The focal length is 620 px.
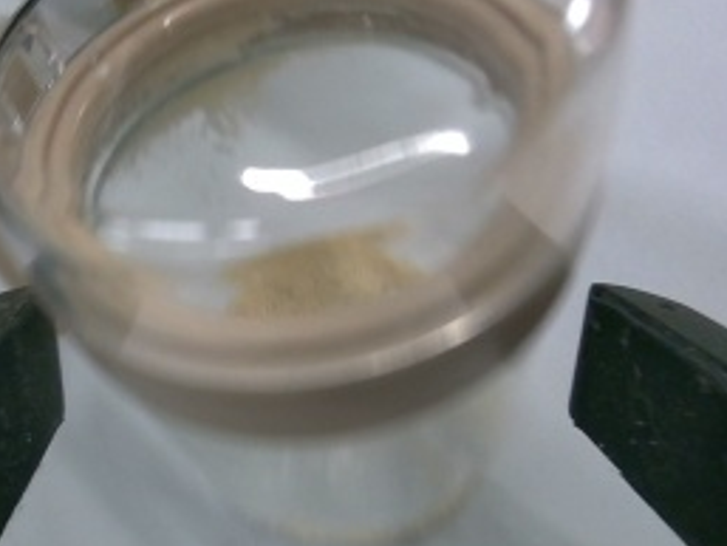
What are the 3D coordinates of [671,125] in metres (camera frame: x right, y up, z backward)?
(0.090, 0.044, -0.199)

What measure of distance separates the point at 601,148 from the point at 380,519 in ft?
0.410

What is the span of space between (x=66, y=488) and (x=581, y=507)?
0.121 meters

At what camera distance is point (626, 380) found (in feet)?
0.289

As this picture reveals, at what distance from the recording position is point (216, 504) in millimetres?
142

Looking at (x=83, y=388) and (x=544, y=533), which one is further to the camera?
(x=83, y=388)

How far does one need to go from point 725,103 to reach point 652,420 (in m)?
0.153

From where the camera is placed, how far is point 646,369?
0.278 ft

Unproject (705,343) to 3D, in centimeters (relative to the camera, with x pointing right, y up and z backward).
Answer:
(4.1, -0.9, -8.2)

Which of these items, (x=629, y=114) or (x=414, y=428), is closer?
(x=414, y=428)

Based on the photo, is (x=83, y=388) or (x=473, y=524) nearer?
(x=473, y=524)

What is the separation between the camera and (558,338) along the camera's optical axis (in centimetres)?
15.8

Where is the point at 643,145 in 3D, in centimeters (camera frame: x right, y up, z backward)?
(8.1, 3.7, -19.5)

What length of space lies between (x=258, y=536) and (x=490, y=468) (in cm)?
5.5

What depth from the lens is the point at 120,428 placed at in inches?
6.05

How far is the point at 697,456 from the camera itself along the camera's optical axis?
0.078 metres

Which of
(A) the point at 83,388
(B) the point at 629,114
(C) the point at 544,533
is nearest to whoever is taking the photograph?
(C) the point at 544,533

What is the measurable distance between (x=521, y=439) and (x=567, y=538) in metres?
0.022

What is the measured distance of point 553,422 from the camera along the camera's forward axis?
0.149 m

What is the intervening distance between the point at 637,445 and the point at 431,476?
65mm

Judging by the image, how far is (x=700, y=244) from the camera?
174 mm

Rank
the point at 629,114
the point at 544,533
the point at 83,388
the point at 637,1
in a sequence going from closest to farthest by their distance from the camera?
1. the point at 544,533
2. the point at 83,388
3. the point at 629,114
4. the point at 637,1

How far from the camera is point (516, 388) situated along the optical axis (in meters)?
0.155
